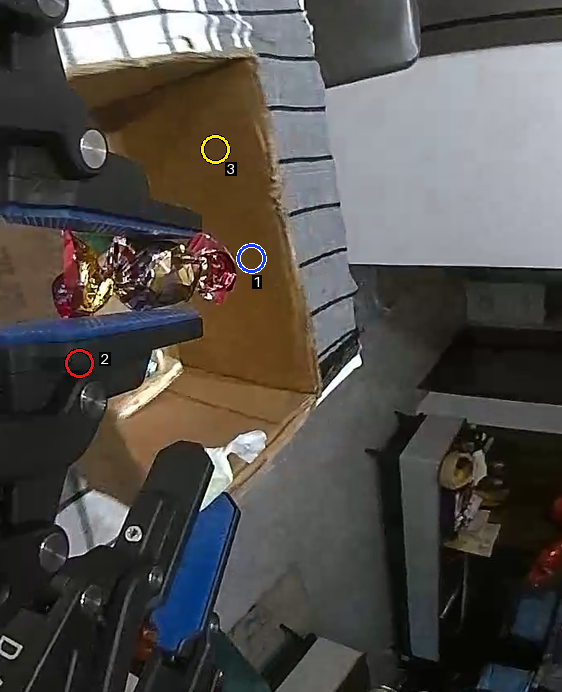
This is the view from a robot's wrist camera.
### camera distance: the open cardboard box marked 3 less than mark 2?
nope

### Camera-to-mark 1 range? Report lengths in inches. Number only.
12.6

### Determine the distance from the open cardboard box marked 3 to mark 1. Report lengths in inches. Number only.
2.9

